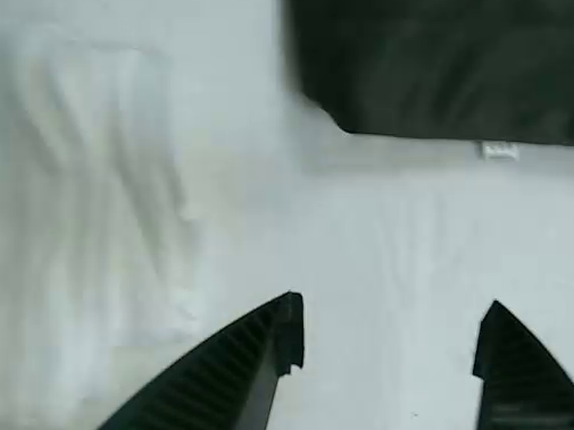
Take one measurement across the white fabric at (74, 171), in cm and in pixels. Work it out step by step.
True span ≈ 14.5 cm
Opposite edges: (74, 39), (74, 410)
Apparent span = 410 − 39 = 371 px
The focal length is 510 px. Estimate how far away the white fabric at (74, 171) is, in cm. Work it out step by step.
Depth = focal length × true span / apparent span = 510 × 14.5 / 371 = 19.9 cm
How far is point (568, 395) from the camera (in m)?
0.094
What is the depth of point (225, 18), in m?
0.196
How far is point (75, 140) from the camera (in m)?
0.197
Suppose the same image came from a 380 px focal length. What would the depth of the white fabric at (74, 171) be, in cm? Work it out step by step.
Depth = focal length × true span / apparent span = 380 × 14.5 / 371 = 14.9 cm
